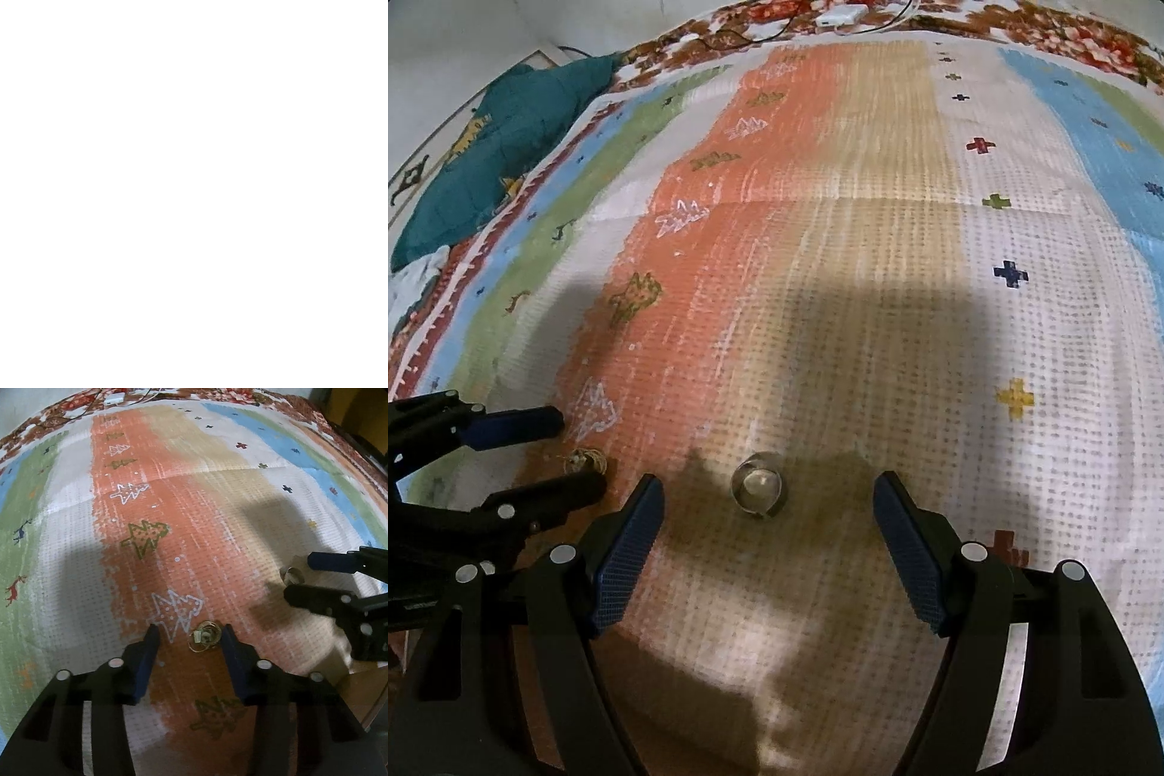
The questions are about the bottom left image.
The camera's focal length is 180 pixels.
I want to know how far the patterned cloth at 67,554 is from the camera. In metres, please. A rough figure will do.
Its depth is about 0.13 metres.
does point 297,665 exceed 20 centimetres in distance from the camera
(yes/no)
No
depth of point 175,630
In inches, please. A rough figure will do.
Around 5 inches.
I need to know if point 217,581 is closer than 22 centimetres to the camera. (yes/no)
Yes
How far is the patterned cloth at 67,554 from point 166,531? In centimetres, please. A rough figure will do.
They're about 9 centimetres apart.
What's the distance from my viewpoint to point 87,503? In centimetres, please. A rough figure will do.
Its depth is about 16 centimetres.
